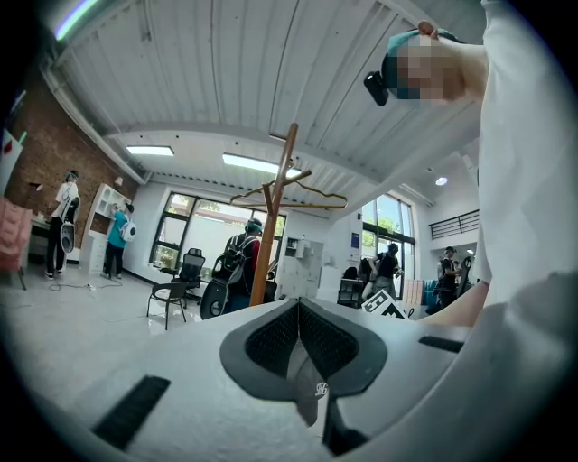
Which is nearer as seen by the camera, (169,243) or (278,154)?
(278,154)

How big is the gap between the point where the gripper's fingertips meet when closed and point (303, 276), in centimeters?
293.8

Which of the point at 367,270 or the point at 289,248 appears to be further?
the point at 367,270

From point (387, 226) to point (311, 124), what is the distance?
494.2 centimetres

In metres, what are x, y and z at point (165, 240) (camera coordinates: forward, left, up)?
(2.974, 3.497, -0.260)

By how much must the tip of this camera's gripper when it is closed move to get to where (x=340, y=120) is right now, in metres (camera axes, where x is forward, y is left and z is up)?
(1.245, -0.591, 1.421)

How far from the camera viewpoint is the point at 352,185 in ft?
8.576

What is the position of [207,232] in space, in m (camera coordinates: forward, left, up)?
(3.284, 2.256, -0.033)

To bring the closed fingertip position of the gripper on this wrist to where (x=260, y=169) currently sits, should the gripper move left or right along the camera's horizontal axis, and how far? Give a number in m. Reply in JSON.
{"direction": "left", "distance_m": 0.489}

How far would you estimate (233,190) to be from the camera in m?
3.349

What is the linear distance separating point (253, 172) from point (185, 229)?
238.3 cm

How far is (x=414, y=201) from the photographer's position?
5211mm

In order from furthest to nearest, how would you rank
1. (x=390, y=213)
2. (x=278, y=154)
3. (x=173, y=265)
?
(x=390, y=213), (x=173, y=265), (x=278, y=154)

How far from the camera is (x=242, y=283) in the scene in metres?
1.306

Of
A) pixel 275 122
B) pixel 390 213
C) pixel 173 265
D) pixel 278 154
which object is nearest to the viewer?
pixel 275 122

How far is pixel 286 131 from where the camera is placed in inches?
65.08

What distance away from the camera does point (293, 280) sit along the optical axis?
2.816 meters

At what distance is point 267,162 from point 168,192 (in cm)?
358.6

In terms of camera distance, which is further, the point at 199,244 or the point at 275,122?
the point at 199,244

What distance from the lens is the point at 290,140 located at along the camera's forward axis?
444mm

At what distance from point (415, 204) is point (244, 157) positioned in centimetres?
764.1

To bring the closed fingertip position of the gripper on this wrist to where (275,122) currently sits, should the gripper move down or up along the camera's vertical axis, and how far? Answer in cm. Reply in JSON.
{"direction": "up", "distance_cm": 150.7}

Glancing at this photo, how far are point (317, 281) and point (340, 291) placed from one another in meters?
0.865

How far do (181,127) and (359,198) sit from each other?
341.0 cm

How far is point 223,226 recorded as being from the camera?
3418 mm

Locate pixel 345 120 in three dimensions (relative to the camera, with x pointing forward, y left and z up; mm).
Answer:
(1343, -654, 1366)

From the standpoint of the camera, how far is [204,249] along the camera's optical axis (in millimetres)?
3173
